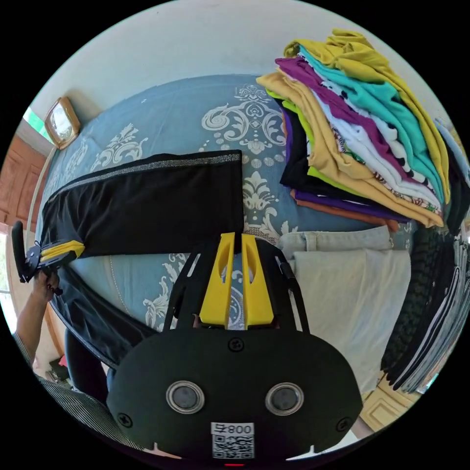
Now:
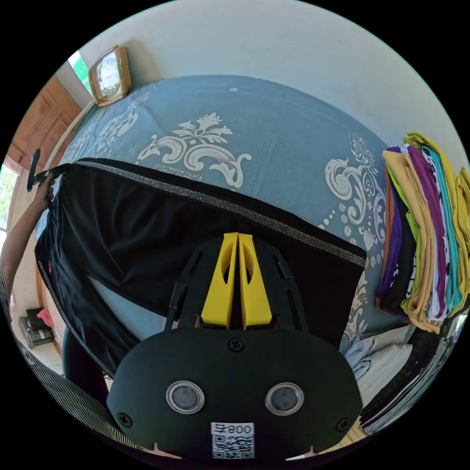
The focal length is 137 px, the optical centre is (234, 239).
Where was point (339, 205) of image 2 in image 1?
[214, 134]
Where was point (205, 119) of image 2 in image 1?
[124, 129]
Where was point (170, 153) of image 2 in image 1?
[105, 160]
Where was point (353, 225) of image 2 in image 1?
[231, 142]
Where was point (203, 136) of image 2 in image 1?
[123, 140]
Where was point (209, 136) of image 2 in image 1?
[125, 139]
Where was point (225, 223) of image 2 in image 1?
[130, 180]
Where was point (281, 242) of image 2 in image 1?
[162, 174]
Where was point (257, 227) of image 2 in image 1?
[147, 173]
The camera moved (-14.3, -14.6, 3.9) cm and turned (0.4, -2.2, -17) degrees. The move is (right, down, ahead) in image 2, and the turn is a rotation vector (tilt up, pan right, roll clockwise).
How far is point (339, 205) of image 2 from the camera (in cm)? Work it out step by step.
Same point in image 1: (214, 134)
Lens distortion: too large to triangulate
Depth ≈ 18.4 cm
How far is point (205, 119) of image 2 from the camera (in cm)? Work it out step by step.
Same point in image 1: (124, 129)
Lens distortion: too large to triangulate
Depth ≈ 21.7 cm
